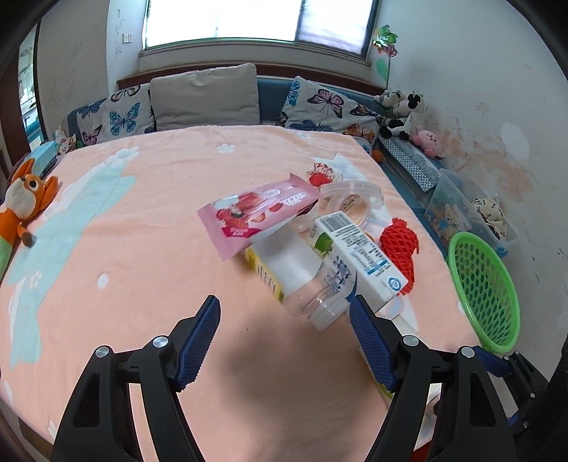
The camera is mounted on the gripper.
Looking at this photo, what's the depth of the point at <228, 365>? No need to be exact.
174 millimetres
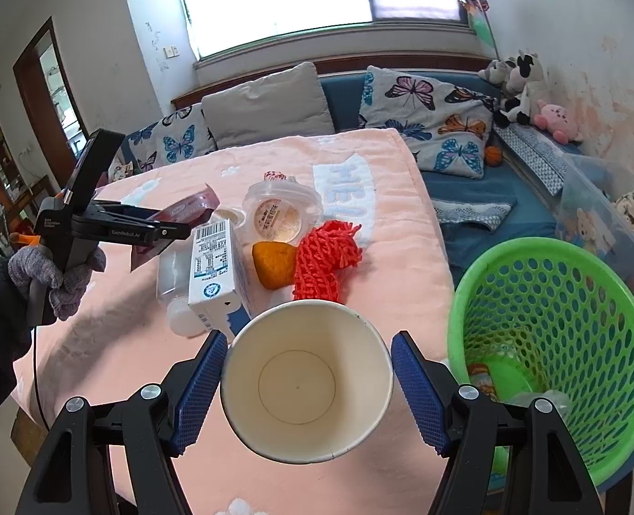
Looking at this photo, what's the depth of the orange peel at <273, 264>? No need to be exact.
282 millimetres
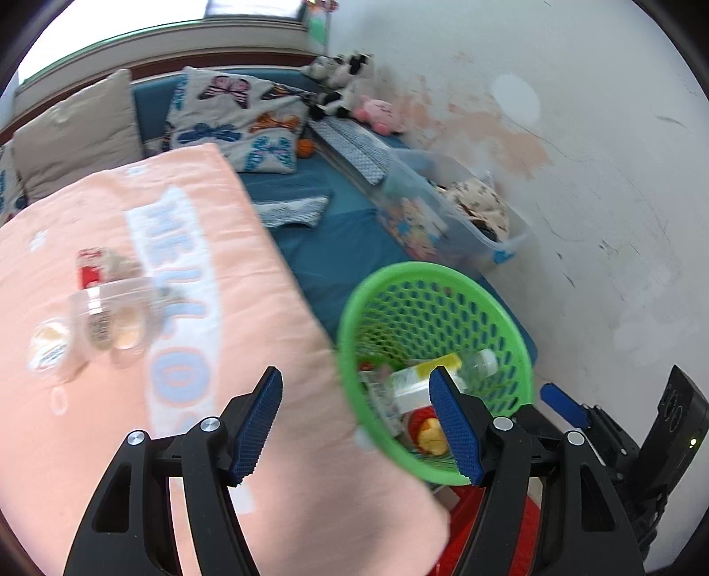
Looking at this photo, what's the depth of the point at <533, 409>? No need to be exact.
151 millimetres
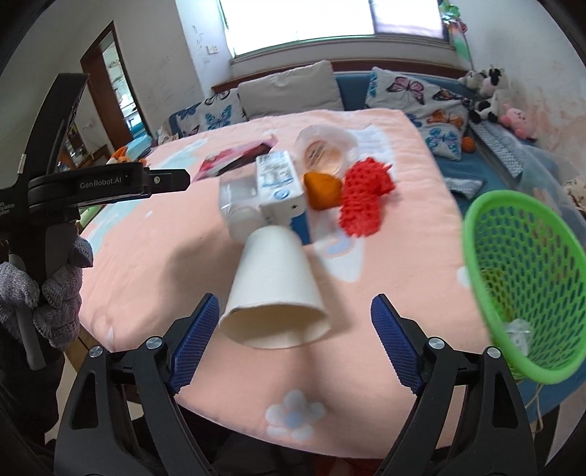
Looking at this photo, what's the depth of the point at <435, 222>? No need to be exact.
220 millimetres
